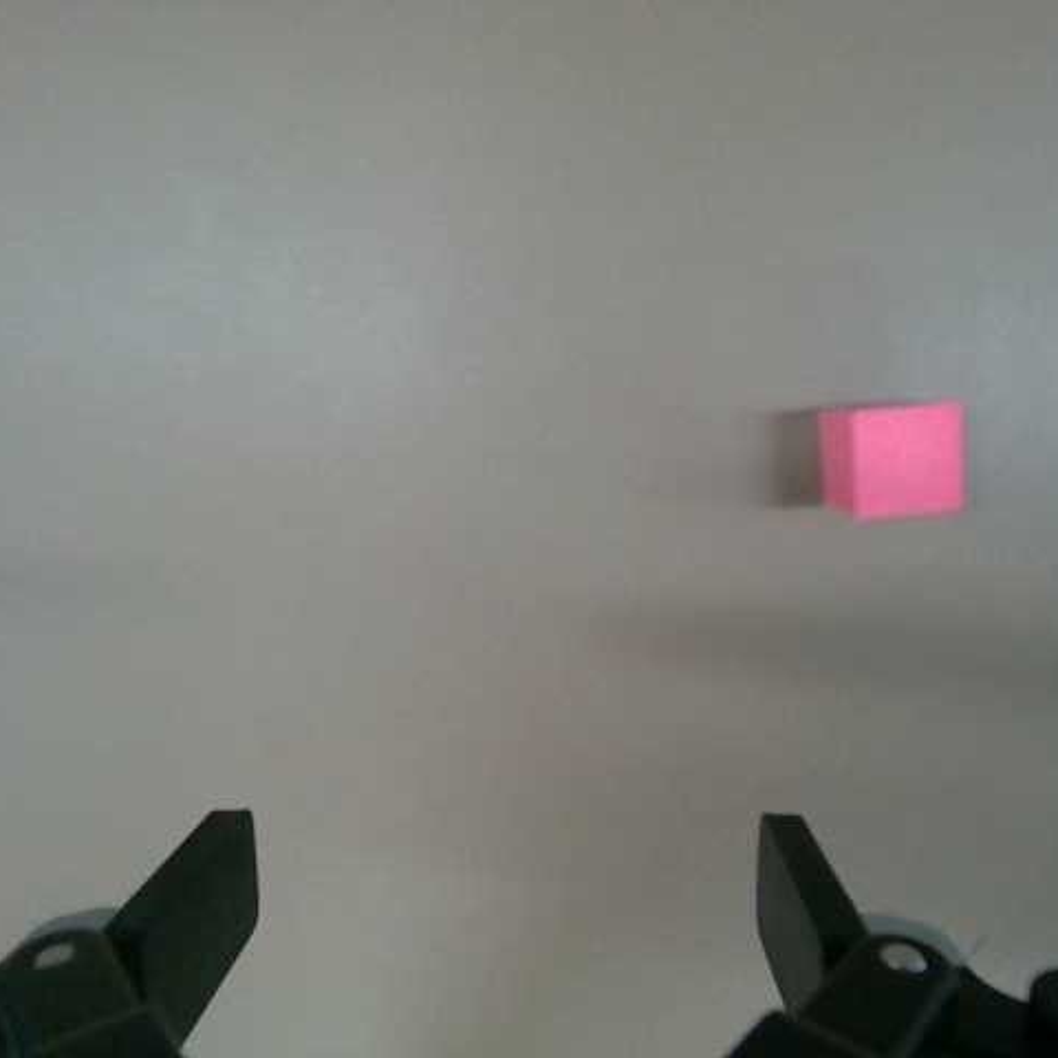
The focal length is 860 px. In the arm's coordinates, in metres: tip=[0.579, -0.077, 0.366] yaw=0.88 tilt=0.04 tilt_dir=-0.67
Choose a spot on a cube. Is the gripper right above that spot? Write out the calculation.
Cube: at (893, 457)
Going straight down, the gripper lands at: (543, 559)
Gap right in the image: about 0.193 m
Gap up in the image: about 0.063 m
Image right, in the arm's axes = (cos(yaw), sin(yaw)) = (cos(0.88), sin(0.88)) = (0.637, 0.771)
Image up, in the arm's axes = (-sin(yaw), cos(yaw)) = (-0.771, 0.637)
Move = gap right * image right + gap up * image up = 0.193 * (0.637, 0.771) + 0.063 * (-0.771, 0.637) = (0.074, 0.189) m
Target = tip + move = (0.579, -0.077) + (0.074, 0.189) = (0.653, 0.112) m
Distance to move = sqrt(0.074^2 + 0.189^2) = 0.203 m
Lined up (within 0.02 m)? 0.203 >= 0.02, so no
